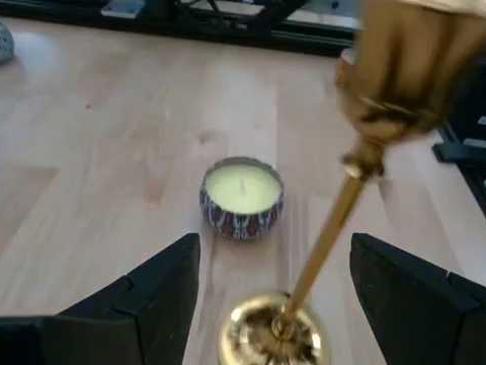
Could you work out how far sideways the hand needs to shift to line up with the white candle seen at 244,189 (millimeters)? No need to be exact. left: 8
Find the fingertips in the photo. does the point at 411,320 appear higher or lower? Lower
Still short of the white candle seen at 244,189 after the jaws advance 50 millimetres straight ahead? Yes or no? Yes
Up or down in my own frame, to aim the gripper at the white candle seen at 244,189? down
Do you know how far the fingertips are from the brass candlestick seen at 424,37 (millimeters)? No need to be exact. 71
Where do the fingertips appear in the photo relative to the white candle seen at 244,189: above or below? Below
